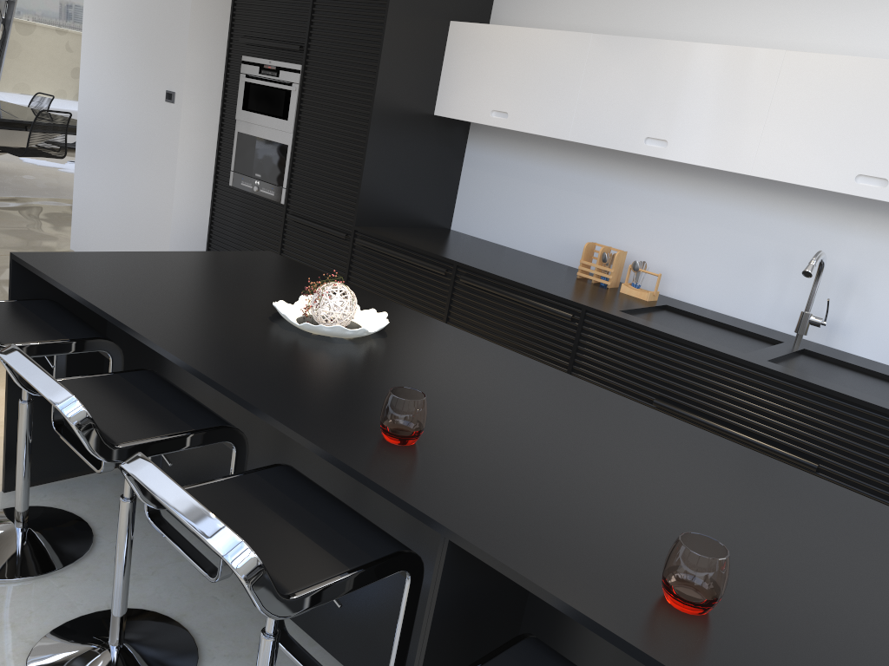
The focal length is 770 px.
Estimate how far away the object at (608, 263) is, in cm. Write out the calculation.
Opposite edges: (608, 252), (602, 285)
True size ≈ 17.1 cm
Size in pixels = sqrt((608 - 602)^2 + (285 - 252)^2) = 34 px
Distance from the camera = focal length * true size / size in pixels = 770 * 17.1 / 34 = 387.3 cm
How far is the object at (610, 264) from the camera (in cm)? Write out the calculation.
Opposite edges: (615, 252), (609, 283)
True size ≈ 15.9 cm
Size in pixels = sqrt((615 - 609)^2 + (283 - 252)^2) = 32 px
Distance from the camera = focal length * true size / size in pixels = 770 * 15.9 / 32 = 382.6 cm
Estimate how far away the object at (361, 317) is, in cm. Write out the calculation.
Opposite edges: (272, 303), (388, 324)
True size ≈ 35.7 cm
Size in pixels = sqrt((388 - 272)^2 + (324 - 303)^2) = 118 px
Distance from the camera = focal length * true size / size in pixels = 770 * 35.7 / 118 = 233.0 cm
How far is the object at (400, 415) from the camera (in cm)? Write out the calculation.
Opposite edges: (403, 386), (403, 445)
True size ≈ 12.3 cm
Size in pixels = 445 - 386 = 59 px
Distance from the camera = focal length * true size / size in pixels = 770 * 12.3 / 59 = 160.5 cm
